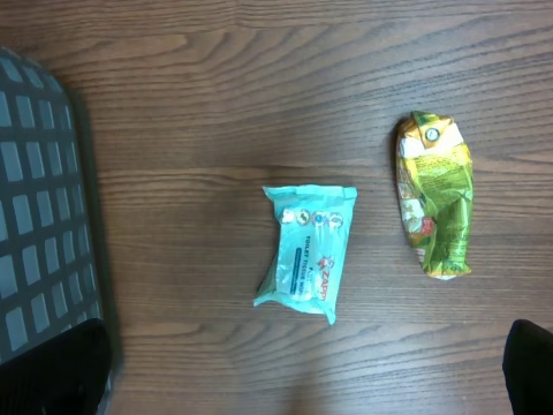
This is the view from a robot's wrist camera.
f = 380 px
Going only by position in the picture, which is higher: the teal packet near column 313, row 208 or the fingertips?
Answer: In the picture, the teal packet near column 313, row 208 appears higher than the fingertips.
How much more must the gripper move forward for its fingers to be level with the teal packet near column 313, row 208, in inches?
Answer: 9.3 inches forward.
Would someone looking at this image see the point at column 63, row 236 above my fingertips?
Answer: Yes.
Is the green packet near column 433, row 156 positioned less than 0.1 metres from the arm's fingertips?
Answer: No.
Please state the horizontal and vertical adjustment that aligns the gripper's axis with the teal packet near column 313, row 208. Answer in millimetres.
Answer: Move the gripper 12 millimetres right and 77 millimetres down.
